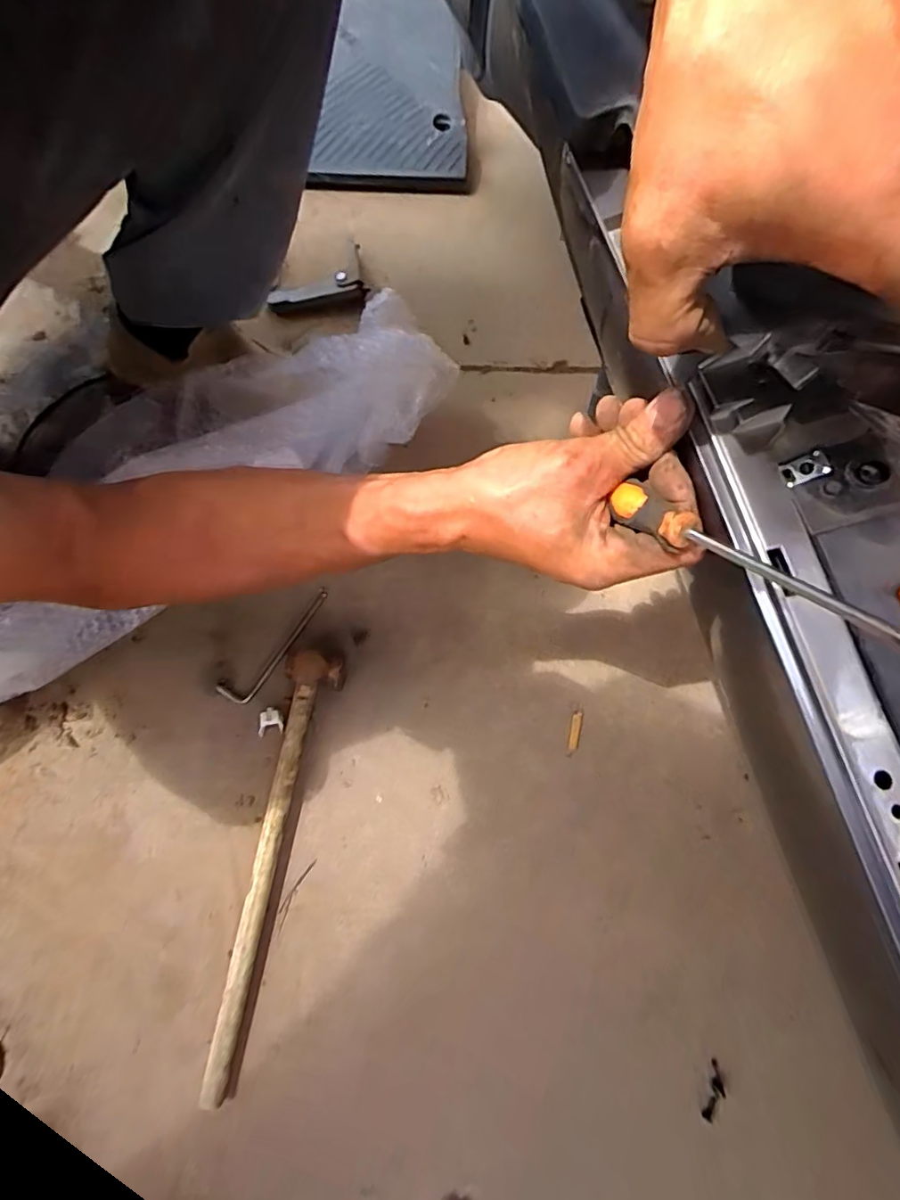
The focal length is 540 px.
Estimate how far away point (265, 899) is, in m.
0.487
